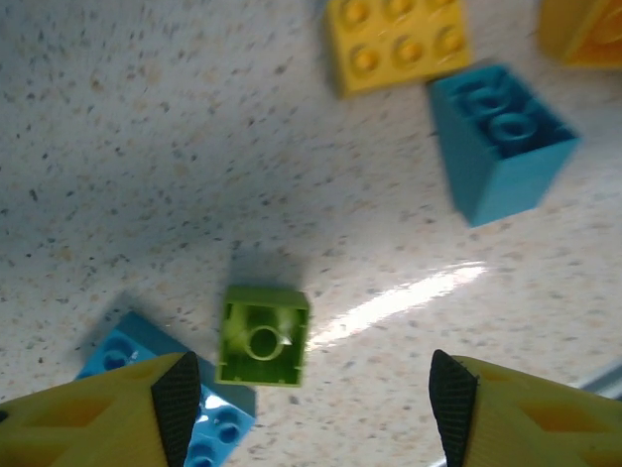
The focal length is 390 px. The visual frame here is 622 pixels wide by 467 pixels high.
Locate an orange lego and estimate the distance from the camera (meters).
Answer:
(397, 40), 0.134 meters

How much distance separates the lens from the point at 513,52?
0.161 meters

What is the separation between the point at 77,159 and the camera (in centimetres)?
14.3

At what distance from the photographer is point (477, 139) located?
5.29 inches

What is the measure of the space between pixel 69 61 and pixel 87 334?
103 millimetres

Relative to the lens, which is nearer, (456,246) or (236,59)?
(236,59)

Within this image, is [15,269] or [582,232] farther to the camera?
[582,232]

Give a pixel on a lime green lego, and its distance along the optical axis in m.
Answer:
[262, 337], 0.145 m

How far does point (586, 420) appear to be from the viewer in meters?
0.062

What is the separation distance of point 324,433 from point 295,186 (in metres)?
0.110

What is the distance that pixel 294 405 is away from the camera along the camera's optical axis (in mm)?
168

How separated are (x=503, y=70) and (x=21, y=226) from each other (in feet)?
0.639

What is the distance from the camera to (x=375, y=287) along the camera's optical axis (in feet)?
0.544

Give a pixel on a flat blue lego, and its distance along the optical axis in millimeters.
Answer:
(209, 424), 143 millimeters

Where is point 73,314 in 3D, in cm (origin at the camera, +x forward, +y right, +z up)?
(15.0, -9.3, -3.2)

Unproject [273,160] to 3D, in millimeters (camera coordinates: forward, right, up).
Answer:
(153, -15, 29)

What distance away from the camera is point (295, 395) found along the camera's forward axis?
0.549 ft

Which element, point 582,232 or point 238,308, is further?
point 582,232

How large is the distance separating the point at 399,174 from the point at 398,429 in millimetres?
116

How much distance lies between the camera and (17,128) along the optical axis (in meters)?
0.139
